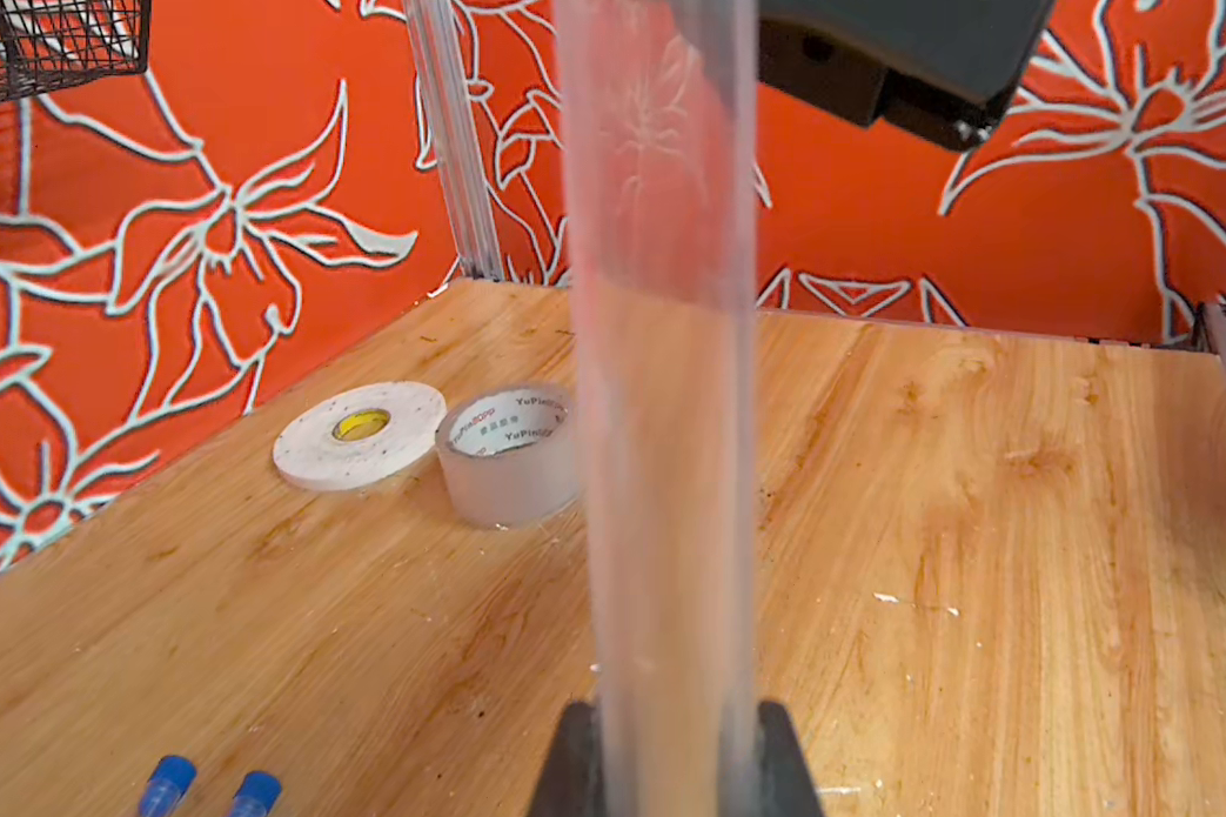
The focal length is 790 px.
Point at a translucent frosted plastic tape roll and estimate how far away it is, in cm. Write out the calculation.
Location: (504, 436)
Edges: (503, 389), (511, 525)
Size in pixels = √((511 − 503)² + (525 − 389)²) = 136 px
Actual size ≈ 9.3 cm
Depth = focal length × actual size ÷ size in pixels = 790 × 9.3 ÷ 136 = 54.0 cm
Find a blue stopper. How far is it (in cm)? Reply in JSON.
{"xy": [175, 775], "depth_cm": 35.0}
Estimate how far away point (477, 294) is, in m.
0.82
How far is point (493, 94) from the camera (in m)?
0.85
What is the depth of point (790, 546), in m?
0.45
